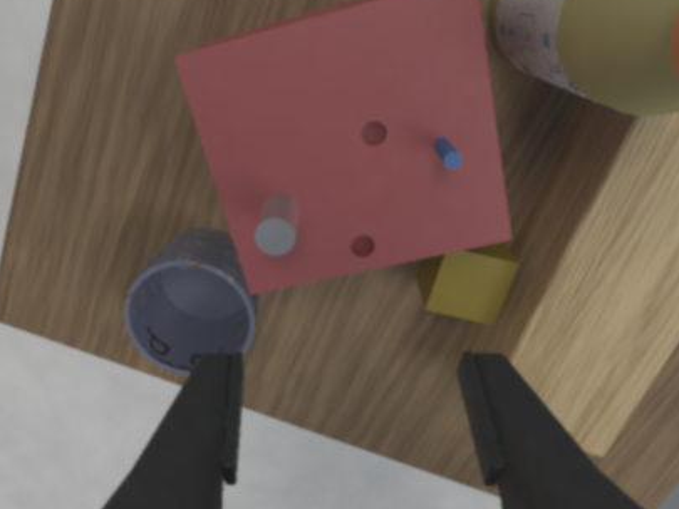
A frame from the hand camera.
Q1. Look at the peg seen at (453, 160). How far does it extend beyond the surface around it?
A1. 2.1 cm

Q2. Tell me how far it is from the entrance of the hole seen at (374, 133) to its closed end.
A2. 0.6 cm

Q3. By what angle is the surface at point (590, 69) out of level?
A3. 67°

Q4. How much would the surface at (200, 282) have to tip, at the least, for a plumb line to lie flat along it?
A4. 90°

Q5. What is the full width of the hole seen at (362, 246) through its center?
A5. 0.9 cm

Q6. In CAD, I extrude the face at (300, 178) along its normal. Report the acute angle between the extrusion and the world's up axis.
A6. 0°

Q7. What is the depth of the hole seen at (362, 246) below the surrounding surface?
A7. 0.8 cm

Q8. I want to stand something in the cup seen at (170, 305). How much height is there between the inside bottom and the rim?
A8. 4.5 cm

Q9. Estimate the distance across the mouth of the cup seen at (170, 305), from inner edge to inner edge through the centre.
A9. 5.6 cm

